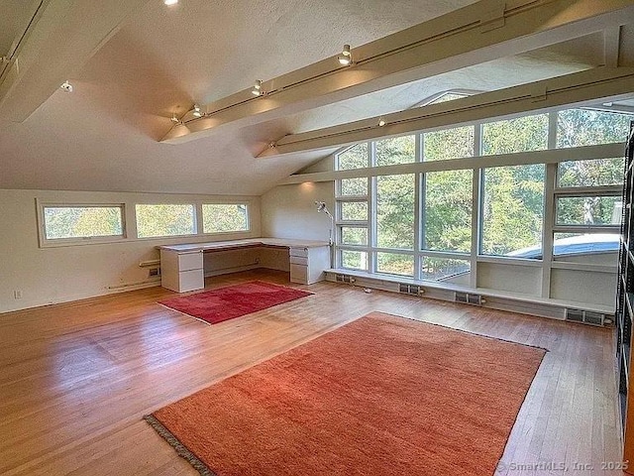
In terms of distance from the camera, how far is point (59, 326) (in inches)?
174

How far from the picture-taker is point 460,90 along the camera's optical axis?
212 inches

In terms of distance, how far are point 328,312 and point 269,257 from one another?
12.6 feet

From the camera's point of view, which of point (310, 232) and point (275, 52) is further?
point (310, 232)

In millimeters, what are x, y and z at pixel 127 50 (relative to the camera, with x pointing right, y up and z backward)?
(-1776, 1757, -3244)

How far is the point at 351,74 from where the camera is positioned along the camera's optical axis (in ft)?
9.50

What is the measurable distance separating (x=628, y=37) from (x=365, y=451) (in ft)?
11.7

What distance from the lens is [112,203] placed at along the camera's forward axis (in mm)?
6109

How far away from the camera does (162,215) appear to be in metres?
6.88

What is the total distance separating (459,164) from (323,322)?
3213 mm

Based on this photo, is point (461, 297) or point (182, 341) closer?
point (182, 341)

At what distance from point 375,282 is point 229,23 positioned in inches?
182

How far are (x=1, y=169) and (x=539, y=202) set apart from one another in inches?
283

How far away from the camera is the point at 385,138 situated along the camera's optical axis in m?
4.93

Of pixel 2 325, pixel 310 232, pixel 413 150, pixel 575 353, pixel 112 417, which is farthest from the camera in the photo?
pixel 310 232

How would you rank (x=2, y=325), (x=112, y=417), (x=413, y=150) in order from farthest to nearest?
(x=413, y=150), (x=2, y=325), (x=112, y=417)

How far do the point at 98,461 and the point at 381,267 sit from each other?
17.4 ft

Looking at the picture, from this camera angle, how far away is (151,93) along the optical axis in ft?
12.9

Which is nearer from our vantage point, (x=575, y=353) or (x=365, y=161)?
(x=575, y=353)

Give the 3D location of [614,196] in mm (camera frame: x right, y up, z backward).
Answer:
(3725, 514, -4336)

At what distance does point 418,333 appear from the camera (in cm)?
410

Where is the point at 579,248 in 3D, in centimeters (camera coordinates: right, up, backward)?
(349, -14, -462)

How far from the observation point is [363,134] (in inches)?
199
